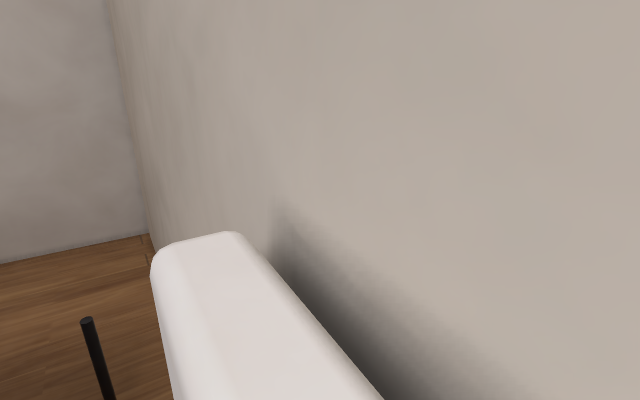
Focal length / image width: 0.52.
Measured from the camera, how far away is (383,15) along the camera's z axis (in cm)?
15.7

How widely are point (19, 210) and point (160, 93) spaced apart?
1.631m

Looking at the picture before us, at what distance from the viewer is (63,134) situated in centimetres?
177.9

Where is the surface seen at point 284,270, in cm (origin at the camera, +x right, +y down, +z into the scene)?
(-3.3, 6.6, 31.9)

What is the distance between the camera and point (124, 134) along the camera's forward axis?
6.318 ft

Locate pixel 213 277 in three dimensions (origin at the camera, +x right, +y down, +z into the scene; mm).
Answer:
(-68, 50, 219)

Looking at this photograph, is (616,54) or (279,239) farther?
(279,239)

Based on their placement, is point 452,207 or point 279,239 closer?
point 452,207

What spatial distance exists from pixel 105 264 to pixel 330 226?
2.028 metres

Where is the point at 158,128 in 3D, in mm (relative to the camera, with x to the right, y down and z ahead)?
(-418, -185, 887)

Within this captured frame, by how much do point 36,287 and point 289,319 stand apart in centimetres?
203.8

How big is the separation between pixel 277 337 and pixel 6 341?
69.54 inches

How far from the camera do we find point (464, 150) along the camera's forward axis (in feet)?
0.440

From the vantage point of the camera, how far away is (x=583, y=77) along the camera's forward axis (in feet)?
0.319

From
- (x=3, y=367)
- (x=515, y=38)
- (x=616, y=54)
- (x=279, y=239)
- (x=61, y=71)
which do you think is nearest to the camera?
(x=616, y=54)

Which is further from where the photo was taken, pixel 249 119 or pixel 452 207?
pixel 249 119

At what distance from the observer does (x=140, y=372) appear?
1.244 metres

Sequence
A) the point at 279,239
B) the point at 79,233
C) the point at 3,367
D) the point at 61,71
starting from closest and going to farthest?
the point at 279,239
the point at 3,367
the point at 61,71
the point at 79,233

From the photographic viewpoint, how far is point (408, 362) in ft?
0.616

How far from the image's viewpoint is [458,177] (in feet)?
0.455

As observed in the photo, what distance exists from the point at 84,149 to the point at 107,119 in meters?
0.203

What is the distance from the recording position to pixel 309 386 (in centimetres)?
14.9

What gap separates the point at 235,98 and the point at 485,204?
28.3 cm
